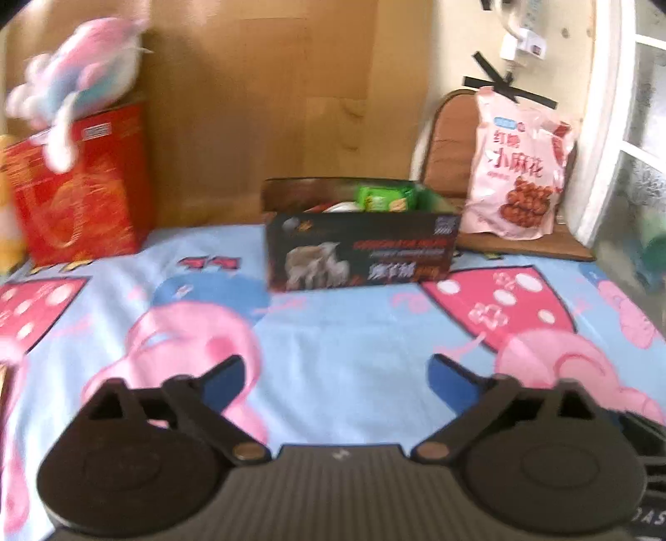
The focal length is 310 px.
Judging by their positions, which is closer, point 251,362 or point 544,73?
point 251,362

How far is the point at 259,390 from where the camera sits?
210mm

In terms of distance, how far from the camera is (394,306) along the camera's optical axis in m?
0.30

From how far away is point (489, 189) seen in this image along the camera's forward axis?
0.41 meters

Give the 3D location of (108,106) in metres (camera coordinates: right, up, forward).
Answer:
(-0.283, 0.219, 0.249)

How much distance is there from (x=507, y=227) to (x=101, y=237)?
594 mm

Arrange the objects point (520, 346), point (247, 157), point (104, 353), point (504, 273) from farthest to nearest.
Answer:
point (247, 157) > point (504, 273) > point (520, 346) > point (104, 353)

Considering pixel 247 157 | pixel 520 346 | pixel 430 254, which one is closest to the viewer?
pixel 520 346

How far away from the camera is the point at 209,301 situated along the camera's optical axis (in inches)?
11.13

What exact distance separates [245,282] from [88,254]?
250 mm

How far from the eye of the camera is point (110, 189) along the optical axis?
0.945 ft

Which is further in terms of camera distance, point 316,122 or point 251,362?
point 316,122

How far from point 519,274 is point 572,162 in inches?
15.06

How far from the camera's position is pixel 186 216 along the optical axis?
43.4 cm

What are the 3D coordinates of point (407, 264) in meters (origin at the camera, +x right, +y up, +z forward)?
(0.069, 0.023, 0.317)

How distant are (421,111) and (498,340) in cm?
34.5

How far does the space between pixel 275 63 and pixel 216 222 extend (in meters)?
0.25

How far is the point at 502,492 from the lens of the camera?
4.2cm

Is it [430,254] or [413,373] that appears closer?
[413,373]

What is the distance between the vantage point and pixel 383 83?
14.42 inches

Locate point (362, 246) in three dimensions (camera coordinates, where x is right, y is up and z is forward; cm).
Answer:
(2.0, 3.7, 29.2)

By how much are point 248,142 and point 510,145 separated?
38.0cm

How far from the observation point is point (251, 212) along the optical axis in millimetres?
451
